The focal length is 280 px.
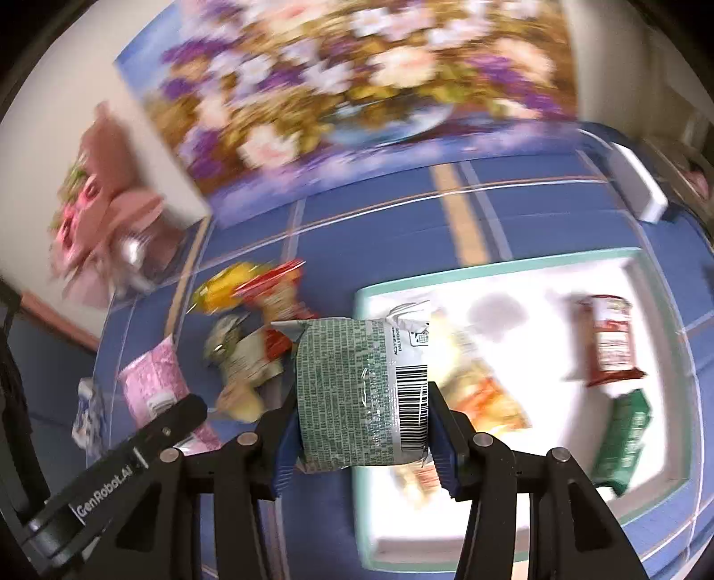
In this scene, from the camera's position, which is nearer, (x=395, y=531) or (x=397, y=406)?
(x=397, y=406)

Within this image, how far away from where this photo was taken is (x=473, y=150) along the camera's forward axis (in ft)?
0.952

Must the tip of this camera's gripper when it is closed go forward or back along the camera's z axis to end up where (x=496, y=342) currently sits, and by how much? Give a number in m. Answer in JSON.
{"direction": "forward", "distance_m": 0.072}

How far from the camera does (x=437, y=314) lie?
22.8 centimetres

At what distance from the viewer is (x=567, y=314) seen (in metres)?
0.187

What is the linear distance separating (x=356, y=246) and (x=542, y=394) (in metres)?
0.233

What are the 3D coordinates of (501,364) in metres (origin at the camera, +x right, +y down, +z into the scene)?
(0.110, 0.040, 0.193)

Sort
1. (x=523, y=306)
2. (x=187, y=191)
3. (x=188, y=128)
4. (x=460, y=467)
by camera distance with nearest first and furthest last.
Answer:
(x=460, y=467) → (x=523, y=306) → (x=188, y=128) → (x=187, y=191)

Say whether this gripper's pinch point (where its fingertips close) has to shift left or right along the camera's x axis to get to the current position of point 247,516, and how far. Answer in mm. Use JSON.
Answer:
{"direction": "left", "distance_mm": 26}

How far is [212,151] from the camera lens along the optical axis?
0.297 metres

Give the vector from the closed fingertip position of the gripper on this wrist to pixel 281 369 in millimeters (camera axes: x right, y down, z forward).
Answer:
(-78, 18, 126)

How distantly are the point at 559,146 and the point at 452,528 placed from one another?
0.457 m

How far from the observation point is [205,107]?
0.241 metres

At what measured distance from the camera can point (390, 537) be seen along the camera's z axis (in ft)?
0.521

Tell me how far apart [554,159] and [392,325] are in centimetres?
37.6

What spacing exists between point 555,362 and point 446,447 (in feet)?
0.545

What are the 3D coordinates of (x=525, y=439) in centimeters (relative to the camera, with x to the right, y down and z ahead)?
(12.2, 9.3, 16.1)

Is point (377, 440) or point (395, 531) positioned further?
point (395, 531)

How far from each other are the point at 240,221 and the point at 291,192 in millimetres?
109

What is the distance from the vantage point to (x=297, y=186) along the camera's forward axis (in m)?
0.354

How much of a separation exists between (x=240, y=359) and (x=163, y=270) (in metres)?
0.331

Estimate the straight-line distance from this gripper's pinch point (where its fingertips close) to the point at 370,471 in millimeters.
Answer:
99

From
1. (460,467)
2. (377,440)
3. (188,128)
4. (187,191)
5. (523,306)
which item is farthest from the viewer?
(187,191)

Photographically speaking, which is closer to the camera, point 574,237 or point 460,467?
point 460,467

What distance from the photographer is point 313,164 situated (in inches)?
12.80

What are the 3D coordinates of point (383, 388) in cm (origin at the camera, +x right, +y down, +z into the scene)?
(0.7, 2.5, 8.7)

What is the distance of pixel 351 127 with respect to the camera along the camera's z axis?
0.927 feet
